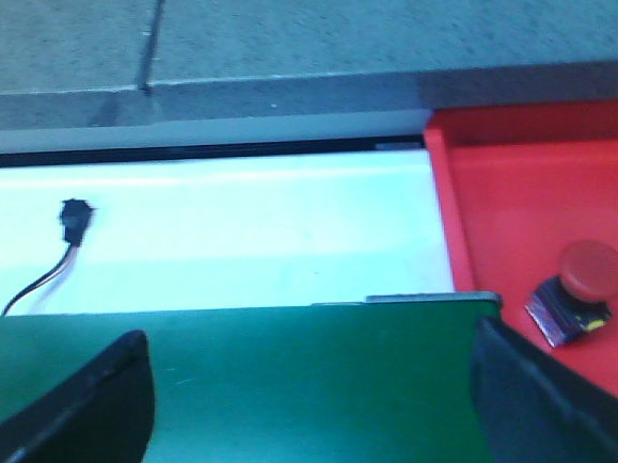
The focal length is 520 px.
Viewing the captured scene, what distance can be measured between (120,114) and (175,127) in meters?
0.048

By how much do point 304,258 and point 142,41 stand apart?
208 mm

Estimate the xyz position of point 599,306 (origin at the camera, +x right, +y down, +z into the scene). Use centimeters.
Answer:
(17.1, 4.4, 31.1)

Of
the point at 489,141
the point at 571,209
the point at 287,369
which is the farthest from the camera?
the point at 489,141

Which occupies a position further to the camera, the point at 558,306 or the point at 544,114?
the point at 544,114

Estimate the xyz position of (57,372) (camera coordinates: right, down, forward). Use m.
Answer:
(-0.140, 0.078, 0.294)

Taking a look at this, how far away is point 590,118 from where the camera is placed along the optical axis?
0.407 m

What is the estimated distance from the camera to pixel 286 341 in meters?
0.292

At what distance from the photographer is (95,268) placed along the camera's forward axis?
1.340ft

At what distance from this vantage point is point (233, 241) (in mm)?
412

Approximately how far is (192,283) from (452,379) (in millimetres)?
206

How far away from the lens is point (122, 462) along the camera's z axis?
9.7 cm

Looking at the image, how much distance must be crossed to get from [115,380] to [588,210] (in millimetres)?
393

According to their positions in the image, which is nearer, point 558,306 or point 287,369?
point 287,369

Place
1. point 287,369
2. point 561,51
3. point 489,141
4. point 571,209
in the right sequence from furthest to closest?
1. point 489,141
2. point 571,209
3. point 561,51
4. point 287,369

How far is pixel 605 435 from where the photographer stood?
0.070 metres

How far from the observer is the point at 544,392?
0.084 m

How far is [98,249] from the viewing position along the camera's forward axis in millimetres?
418

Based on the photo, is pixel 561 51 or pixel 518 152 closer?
pixel 561 51

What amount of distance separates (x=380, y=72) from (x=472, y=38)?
72 mm

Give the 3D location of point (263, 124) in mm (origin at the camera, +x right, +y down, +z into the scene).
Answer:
(-38, -89, 430)

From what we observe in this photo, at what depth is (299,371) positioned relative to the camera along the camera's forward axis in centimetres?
28.3

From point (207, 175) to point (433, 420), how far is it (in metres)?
0.278
